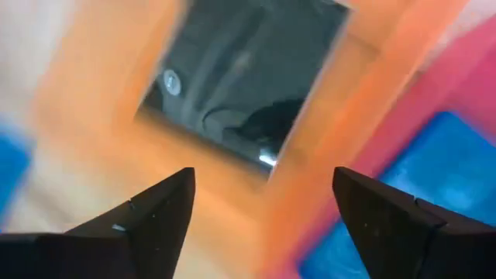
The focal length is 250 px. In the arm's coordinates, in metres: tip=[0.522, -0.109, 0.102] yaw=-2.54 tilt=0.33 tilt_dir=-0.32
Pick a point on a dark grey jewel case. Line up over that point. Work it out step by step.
Dark grey jewel case: pixel (232, 77)
Spot straight below the gripper: (285, 150)
Gap right in the image ≈ -0.044 m
Gap up in the image ≈ 0.059 m
Image right, in the arm's axes = (cos(yaw), sin(yaw)) = (cos(-2.54), sin(-2.54)) = (-0.824, -0.566)
Image up, in the arm's axes = (-sin(yaw), cos(yaw)) = (0.566, -0.824)
Move = gap right * image right + gap up * image up = -0.044 * (-0.824, -0.566) + 0.059 * (0.566, -0.824) = (0.070, -0.024) m
Target = tip + move = (0.522, -0.109) + (0.070, -0.024) = (0.592, -0.133) m
Distance to move = sqrt(0.070^2 + (-0.024)^2) = 0.074 m
Lined up before the move (within 0.02 m)? 0.074 >= 0.02, so no
